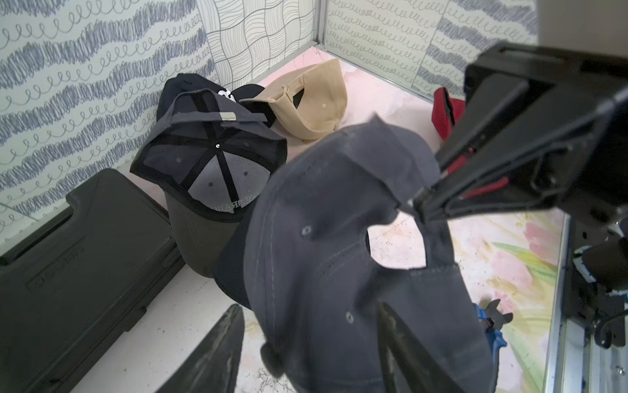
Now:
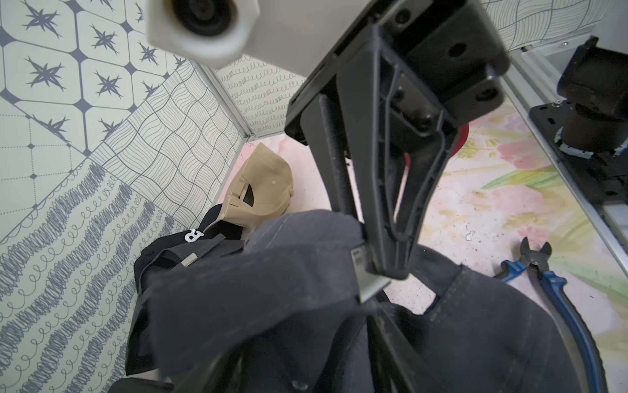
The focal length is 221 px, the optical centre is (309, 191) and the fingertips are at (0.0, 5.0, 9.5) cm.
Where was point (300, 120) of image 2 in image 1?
[488, 76]
